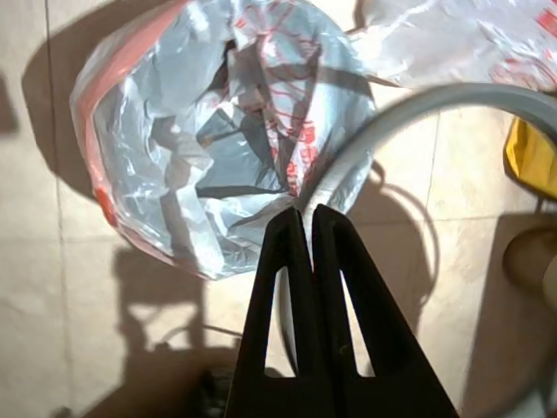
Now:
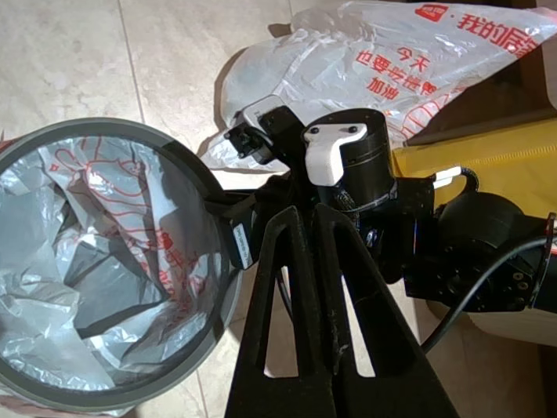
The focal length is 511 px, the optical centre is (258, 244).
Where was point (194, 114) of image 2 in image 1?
[335, 3]
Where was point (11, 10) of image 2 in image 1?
out of view
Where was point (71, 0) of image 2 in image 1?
out of view
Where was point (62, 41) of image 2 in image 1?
out of view
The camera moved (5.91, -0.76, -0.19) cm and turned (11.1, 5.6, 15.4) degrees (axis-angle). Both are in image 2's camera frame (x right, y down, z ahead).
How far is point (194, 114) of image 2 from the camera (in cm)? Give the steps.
Same point in image 1: (335, 3)
Lens distortion: small
Without the rotation = (335, 3) rotated by (-11.1, -5.6, -15.4) degrees = (232, 111)
Parallax in x = 232 - 194 = 38 px
Pixels from centre = 232 - 258 = -26 px
Depth = (focal length * move right - pixels from centre * move ahead) / parallax = (511 * 5.91 - (-26) * (-0.19)) / 38 = (3020.01 - 4.94) / 38 = 3015.07 / 38 = 79.3 cm
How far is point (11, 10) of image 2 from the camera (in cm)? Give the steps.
Same point in image 1: out of view, so can't triangulate
Estimated depth ≈ 68.0 cm
